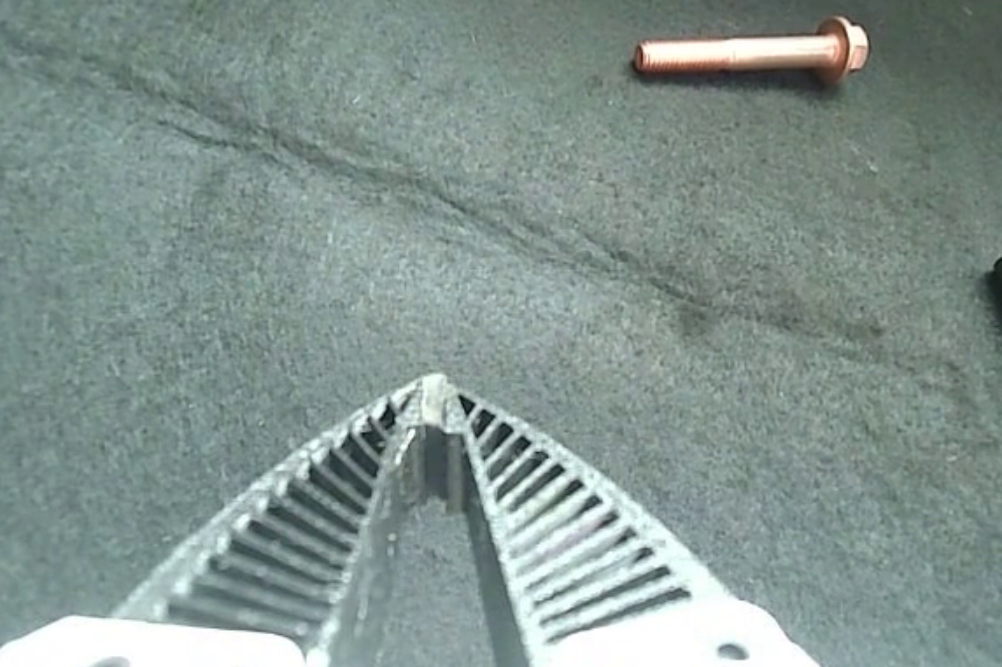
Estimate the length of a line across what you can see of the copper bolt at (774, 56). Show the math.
True size ≈ 6.8 cm
Edge pixels: (643, 73), (869, 44)
Size in the image = √((869 − 643)² + (73 − 44)²) = 228 px
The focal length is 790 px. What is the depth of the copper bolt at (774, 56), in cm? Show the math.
Distance = focal length × true size ÷ size in the image = 790 × 6.8 ÷ 228 = 23.6 cm
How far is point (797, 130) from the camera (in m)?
0.24
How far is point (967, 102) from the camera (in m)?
0.26
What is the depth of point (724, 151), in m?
0.23
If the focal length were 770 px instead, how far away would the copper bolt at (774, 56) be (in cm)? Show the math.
Distance = focal length × true size ÷ size in the image = 770 × 6.8 ÷ 228 = 23.0 cm
